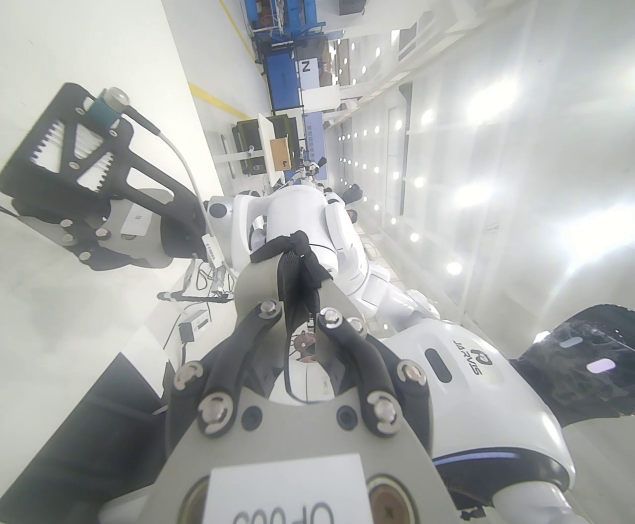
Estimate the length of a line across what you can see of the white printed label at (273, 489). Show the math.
Physical size ≈ 3.4 cm
Endpoints: (208, 489), (366, 489)
Size in the image = 366 − 208 = 158 px
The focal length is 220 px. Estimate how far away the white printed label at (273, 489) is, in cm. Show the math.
Distance = focal length × physical size ÷ size in the image = 220 × 3.4 ÷ 158 = 4.7 cm
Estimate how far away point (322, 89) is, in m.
6.110
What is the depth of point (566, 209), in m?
2.933
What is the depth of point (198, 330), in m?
1.567
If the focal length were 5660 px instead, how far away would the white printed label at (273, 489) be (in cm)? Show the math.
Distance = focal length × physical size ÷ size in the image = 5660 × 3.4 ÷ 158 = 121.8 cm
